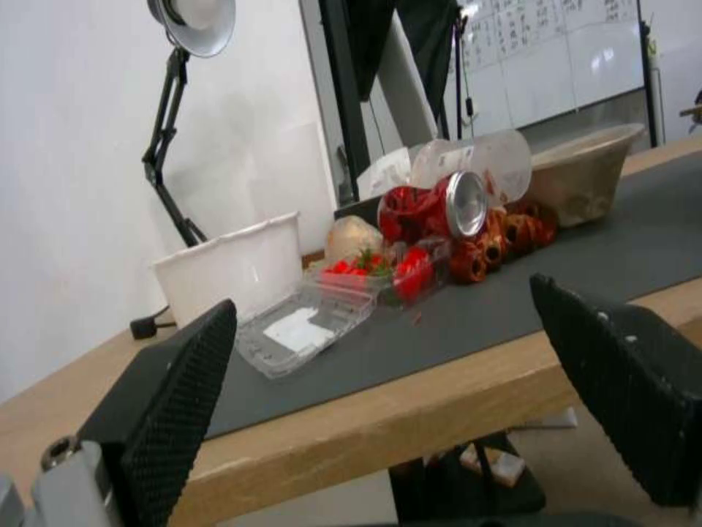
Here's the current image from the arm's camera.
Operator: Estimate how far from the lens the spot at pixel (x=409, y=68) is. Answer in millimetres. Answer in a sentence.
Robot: The spot at pixel (x=409, y=68) sits 1300 mm from the camera.
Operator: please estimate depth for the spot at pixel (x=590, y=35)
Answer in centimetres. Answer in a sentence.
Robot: The z-distance from the camera to the spot at pixel (x=590, y=35) is 255.1 cm.
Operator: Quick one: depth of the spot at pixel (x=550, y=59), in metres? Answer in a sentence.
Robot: The spot at pixel (x=550, y=59) is at a depth of 2.564 m.
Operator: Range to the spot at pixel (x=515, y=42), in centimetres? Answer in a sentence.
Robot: Along the camera's viewing axis, the spot at pixel (x=515, y=42) is 254.5 cm out.
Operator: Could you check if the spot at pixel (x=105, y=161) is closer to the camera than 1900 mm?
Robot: yes
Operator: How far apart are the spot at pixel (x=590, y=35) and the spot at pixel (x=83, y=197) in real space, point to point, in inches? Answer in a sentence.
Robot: The spot at pixel (x=590, y=35) and the spot at pixel (x=83, y=197) are 123.0 in apart.
